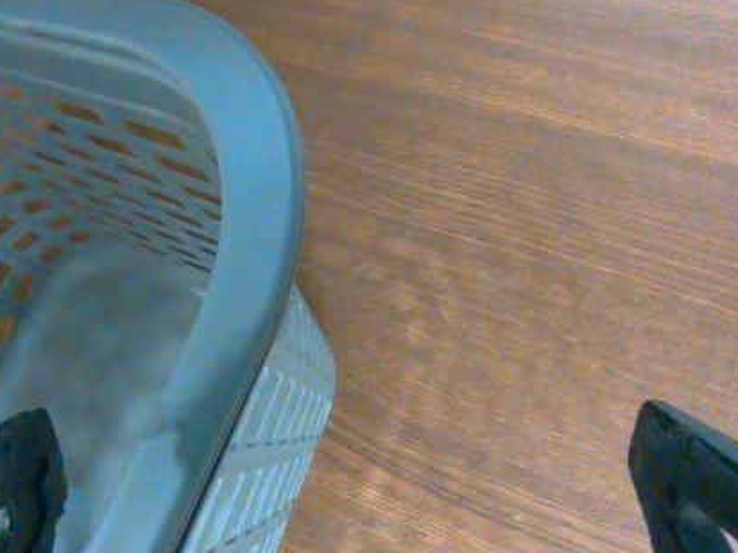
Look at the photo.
the grey perforated plastic basket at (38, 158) from gripper fingertips:
26.2 centimetres
